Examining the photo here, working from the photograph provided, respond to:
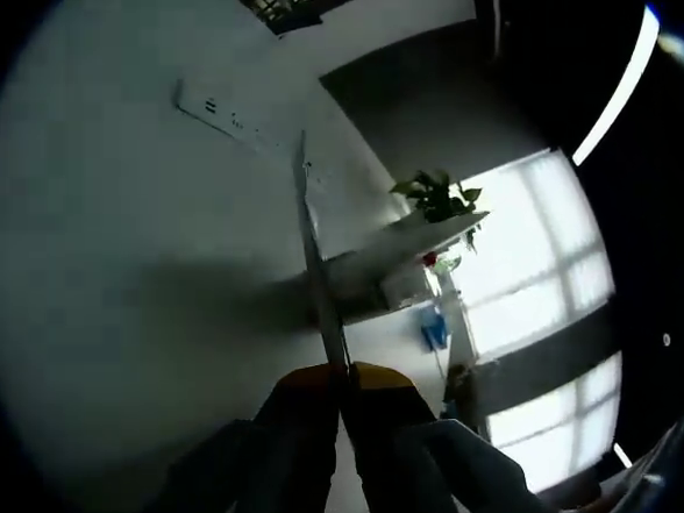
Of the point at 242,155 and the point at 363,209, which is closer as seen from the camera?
the point at 242,155

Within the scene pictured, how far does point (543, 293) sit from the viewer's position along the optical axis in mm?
1748

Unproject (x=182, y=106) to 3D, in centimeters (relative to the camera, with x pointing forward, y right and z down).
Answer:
(15.7, -14.6, -13.4)

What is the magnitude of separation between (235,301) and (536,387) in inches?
109.92

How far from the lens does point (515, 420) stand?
64.62 inches

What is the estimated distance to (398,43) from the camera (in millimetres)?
2019

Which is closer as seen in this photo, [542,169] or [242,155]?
[242,155]

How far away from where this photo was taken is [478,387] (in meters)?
1.90

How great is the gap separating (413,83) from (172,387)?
3190mm

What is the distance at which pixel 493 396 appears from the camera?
5.942 feet

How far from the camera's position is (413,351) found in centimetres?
53.1

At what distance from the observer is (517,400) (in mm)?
1686

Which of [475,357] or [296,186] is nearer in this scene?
[296,186]

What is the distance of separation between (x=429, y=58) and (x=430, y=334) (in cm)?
315.1

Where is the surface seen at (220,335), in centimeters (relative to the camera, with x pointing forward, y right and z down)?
(14.0, -7.8, 5.1)

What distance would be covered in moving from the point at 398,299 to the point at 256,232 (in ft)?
0.43

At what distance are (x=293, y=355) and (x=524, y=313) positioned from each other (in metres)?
2.44

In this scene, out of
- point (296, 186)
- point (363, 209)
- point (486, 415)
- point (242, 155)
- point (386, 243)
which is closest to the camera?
point (386, 243)

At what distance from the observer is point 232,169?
20.3cm

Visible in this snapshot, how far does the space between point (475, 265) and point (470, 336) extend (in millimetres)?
677

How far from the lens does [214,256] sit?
6.18 inches

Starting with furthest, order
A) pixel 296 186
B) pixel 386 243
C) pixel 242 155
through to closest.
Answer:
1. pixel 296 186
2. pixel 242 155
3. pixel 386 243

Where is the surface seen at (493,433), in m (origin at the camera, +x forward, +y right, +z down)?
(1.717, 1.572, 1.878)
